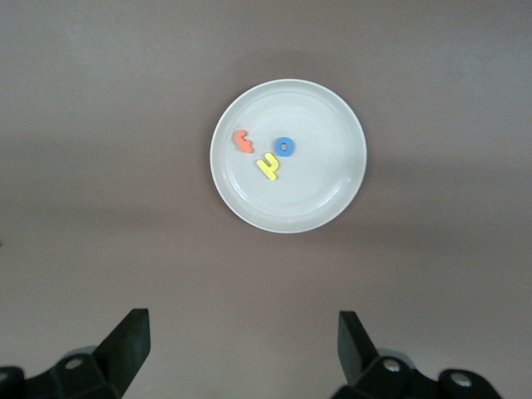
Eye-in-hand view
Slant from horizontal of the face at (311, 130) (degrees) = 2
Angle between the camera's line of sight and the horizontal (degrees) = 73
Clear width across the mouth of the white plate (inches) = 7
